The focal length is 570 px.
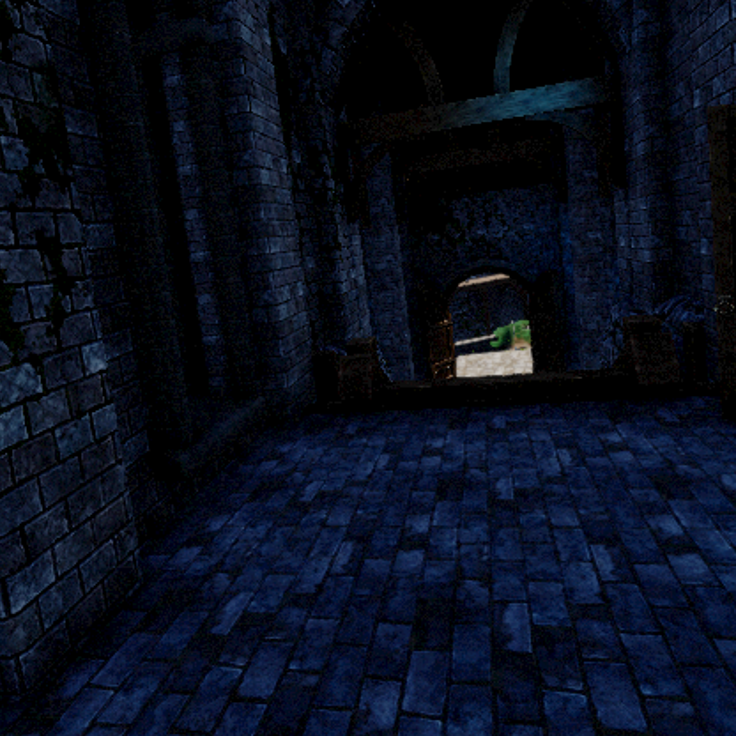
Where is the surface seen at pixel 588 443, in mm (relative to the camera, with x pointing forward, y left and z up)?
(4999, -1858, -608)

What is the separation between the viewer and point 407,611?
3091mm

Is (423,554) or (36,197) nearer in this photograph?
(36,197)

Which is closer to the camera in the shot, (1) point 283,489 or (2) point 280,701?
(2) point 280,701

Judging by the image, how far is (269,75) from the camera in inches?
245

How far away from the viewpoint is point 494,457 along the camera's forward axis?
16.1 ft

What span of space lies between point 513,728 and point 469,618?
2.14ft

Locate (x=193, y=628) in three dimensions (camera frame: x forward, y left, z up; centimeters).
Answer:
(312, 93, -136)

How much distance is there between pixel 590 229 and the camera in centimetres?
1382

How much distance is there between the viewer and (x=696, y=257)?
7015 mm

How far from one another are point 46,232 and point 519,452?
391 centimetres

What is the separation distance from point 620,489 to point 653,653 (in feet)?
5.32

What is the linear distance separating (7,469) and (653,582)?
324 centimetres

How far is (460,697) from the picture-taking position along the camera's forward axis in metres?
2.52

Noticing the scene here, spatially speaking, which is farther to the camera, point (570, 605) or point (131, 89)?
point (131, 89)

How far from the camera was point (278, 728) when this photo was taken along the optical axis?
246 cm

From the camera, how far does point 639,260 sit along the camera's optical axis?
8.43 metres

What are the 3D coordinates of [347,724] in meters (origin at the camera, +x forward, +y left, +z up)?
(2.44, 0.09, -1.42)

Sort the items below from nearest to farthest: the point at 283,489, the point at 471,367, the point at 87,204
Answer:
1. the point at 87,204
2. the point at 283,489
3. the point at 471,367

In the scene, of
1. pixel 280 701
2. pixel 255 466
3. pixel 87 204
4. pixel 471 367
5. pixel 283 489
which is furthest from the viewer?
pixel 471 367

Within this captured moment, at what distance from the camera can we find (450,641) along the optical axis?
2.85m

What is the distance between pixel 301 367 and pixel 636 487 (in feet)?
12.6

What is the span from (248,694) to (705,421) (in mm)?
4415
